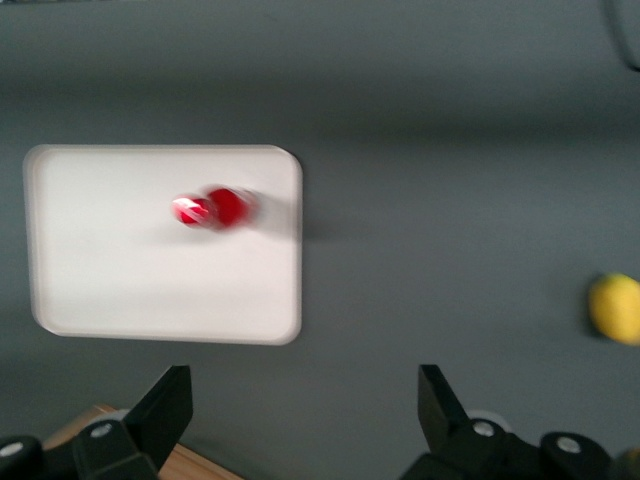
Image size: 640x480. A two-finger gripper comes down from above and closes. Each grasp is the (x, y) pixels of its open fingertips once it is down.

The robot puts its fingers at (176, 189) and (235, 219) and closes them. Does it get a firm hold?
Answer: Yes

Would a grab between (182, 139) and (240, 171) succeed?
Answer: No

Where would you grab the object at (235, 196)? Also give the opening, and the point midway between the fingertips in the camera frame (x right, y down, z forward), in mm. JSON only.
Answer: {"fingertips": [[195, 241], [215, 181]], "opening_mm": 65, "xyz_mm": [-123, -30, 397]}

